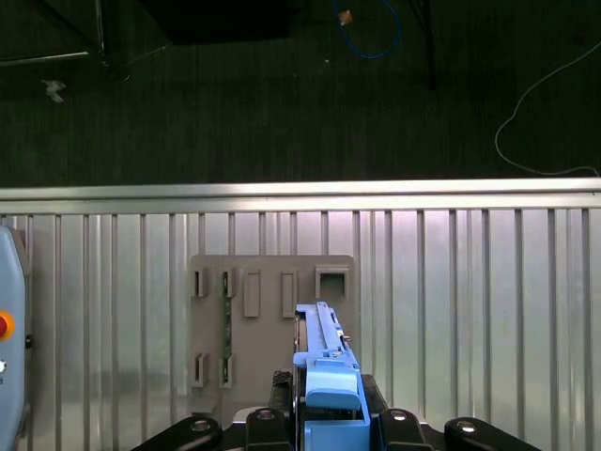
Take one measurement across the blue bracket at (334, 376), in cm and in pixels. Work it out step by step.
Real span ≈ 1.8 cm
Endpoints: (306, 380), (360, 373)
Apparent span = √((360 - 306)² + (380 - 373)²) = 54 px
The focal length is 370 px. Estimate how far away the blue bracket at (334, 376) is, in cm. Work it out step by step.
Depth = focal length × real span / apparent span = 370 × 1.8 / 54 = 12.3 cm
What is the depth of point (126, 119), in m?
1.350
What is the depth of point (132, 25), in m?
1.351
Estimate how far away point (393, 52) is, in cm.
127.7
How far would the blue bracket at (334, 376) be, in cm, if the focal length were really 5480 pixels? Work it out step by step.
Depth = focal length × real span / apparent span = 5480 × 1.8 / 54 = 182.7 cm
